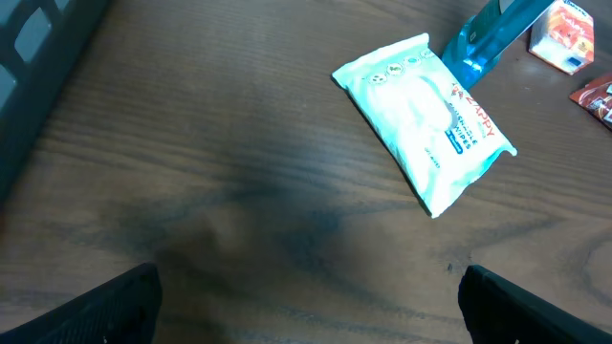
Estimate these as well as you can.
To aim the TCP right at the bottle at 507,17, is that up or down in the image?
For the jaws to point directly at the bottle at 507,17, the camera frame direction is up.
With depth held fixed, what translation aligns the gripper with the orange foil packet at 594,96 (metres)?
Getting the TCP in line with the orange foil packet at 594,96 takes 0.27 m to the right and 0.01 m up.
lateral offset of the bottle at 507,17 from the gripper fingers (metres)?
The sideways correction needed to align the end effector with the bottle at 507,17 is 0.14 m to the right.
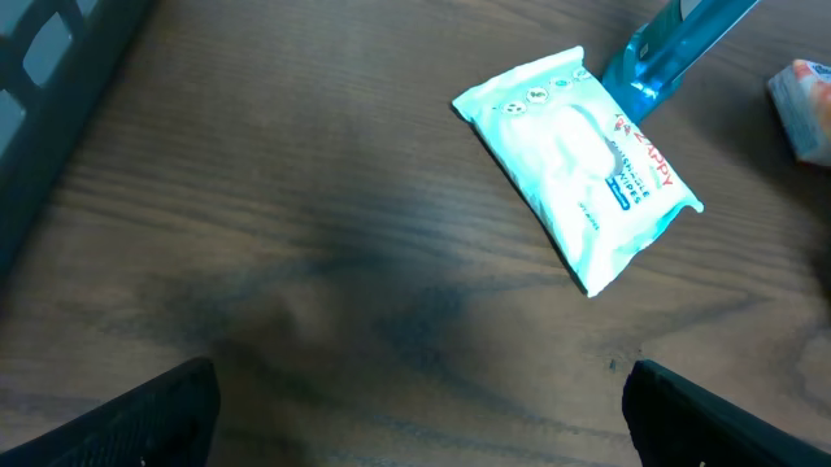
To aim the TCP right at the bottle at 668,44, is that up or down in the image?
For the jaws to point directly at the bottle at 668,44, the camera frame direction is up.
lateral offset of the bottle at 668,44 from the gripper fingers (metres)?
The sideways correction needed to align the end effector with the bottle at 668,44 is 0.14 m to the right.
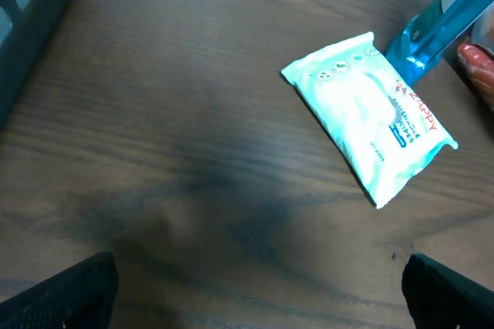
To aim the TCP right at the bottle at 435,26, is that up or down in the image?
For the jaws to point directly at the bottle at 435,26, the camera frame direction is up.
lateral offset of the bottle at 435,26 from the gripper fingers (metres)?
The sideways correction needed to align the end effector with the bottle at 435,26 is 0.14 m to the right.
